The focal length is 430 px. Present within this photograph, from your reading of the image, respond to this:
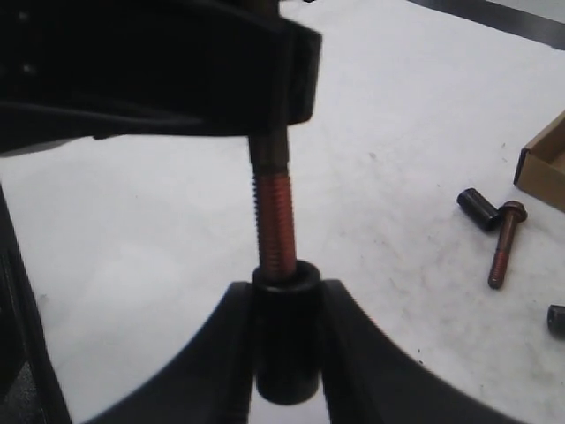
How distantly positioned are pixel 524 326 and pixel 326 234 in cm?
15.5

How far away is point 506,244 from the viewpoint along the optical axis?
1.058 feet

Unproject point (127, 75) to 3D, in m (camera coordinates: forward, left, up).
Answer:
(0.091, 0.033, 0.025)

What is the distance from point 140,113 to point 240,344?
53 mm

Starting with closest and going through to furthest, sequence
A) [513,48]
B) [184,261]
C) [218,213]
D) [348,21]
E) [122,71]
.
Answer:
[122,71] → [184,261] → [218,213] → [513,48] → [348,21]

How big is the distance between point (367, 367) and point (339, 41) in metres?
0.579

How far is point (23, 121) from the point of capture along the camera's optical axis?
98 mm

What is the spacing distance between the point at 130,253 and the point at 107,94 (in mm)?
318

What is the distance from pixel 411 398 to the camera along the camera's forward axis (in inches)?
2.57

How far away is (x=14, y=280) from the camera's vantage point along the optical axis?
378 mm

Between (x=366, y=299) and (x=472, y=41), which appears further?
(x=472, y=41)

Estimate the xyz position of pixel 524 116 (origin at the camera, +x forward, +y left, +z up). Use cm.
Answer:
(43.3, -24.0, 7.7)

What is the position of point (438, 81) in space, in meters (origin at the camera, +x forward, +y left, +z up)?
(0.498, -0.178, 0.128)

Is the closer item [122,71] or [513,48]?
[122,71]

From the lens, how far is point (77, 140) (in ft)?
1.722

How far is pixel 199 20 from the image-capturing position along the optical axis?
8.7 centimetres

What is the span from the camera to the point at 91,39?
0.090 meters

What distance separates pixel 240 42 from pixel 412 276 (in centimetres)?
27.7

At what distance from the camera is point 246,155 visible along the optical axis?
1.499ft

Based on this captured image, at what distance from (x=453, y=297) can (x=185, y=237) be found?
0.225 meters

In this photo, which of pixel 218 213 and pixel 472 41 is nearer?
pixel 218 213

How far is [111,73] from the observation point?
0.299ft

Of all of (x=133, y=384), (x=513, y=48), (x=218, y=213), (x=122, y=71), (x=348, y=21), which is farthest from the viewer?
(x=348, y=21)
